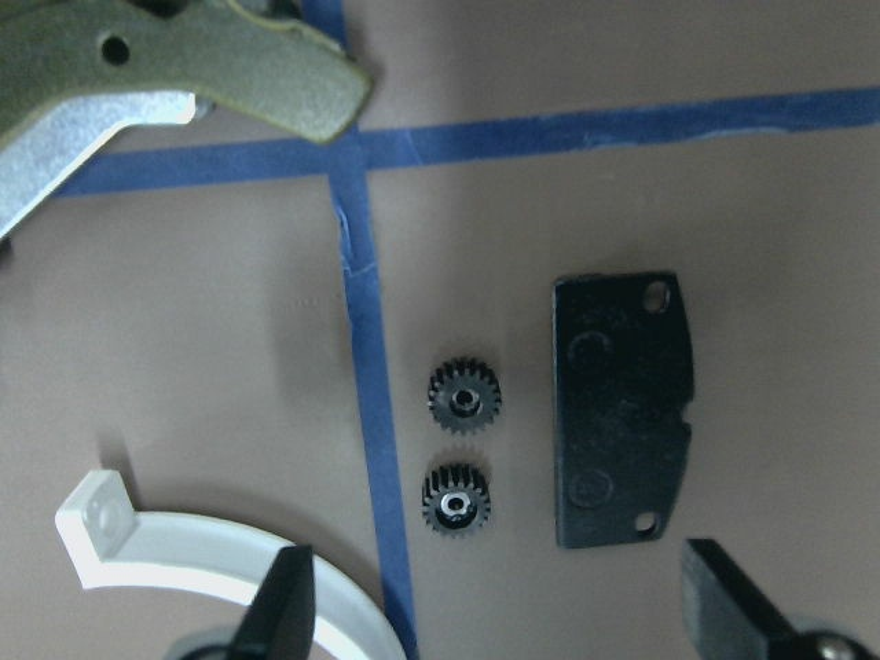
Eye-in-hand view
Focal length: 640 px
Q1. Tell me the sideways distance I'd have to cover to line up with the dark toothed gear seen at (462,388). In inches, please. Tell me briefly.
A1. 0.3 in left to line up with the dark toothed gear seen at (462,388).

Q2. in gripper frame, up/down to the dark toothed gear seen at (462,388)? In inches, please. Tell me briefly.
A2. 1.5 in up in the wrist view.

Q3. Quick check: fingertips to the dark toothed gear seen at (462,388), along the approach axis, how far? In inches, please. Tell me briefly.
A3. Close to 1.1 in.

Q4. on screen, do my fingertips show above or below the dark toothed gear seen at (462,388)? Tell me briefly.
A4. In the picture, the fingertips are below the dark toothed gear seen at (462,388).

